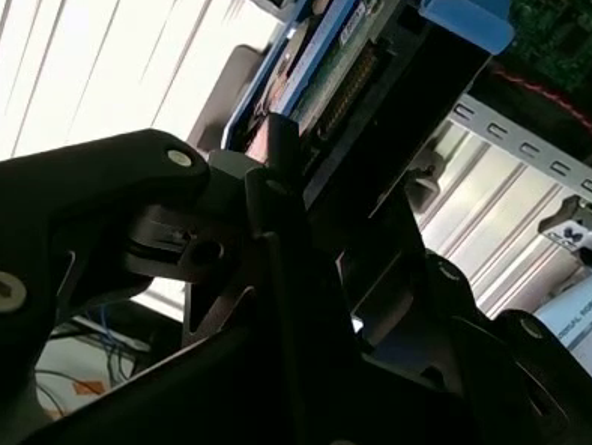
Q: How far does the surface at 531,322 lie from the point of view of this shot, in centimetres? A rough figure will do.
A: ~12 centimetres
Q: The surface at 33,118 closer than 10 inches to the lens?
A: no
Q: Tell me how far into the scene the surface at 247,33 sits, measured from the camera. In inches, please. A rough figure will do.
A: ~18 inches
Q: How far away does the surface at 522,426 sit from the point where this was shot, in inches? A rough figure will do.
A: ~3 inches
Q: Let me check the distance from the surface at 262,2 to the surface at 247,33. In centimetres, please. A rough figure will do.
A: ~18 centimetres
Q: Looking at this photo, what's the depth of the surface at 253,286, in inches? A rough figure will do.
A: ~4 inches
